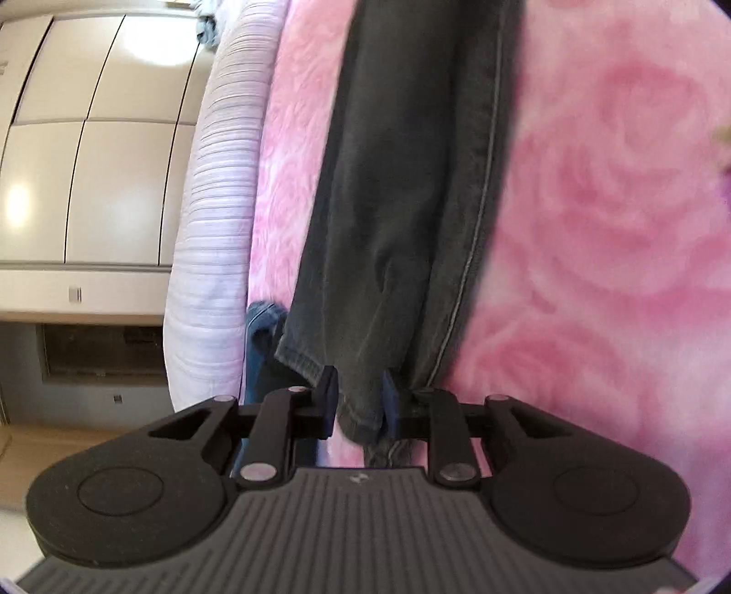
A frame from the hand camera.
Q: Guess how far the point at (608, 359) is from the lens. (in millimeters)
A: 84
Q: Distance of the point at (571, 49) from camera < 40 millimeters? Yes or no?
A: no
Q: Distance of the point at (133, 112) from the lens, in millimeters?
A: 1366
